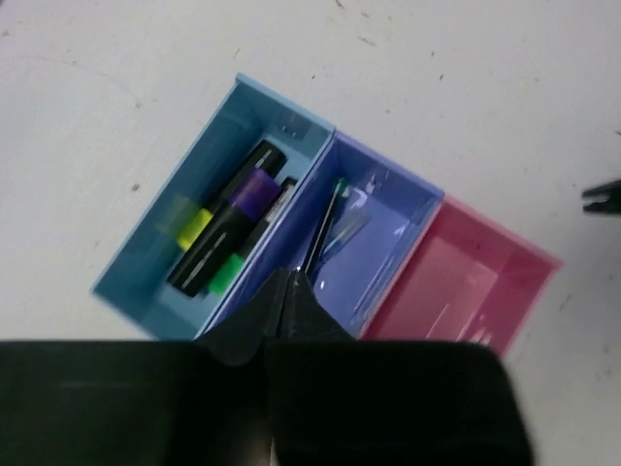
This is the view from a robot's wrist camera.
**Question:** Measure how much further back the spot at <488, 37> is relative to the spot at <613, 191>. I need it in cm. Answer in JSON.
**Answer:** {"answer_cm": 17.7}

**Question:** Check which of the spot at <486, 73> and the spot at <588, 404> is farther from the camera. Answer in JSON.
**Answer:** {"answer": "spot at <486, 73>"}

**Question:** What's the depth to the spot at <407, 251>, in cm? Answer in JSON.
**Answer:** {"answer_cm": 22.1}

**Question:** What's the z-distance of the spot at <111, 221> from the camera, in cm? Answer in JSON.
**Answer:** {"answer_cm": 31.5}

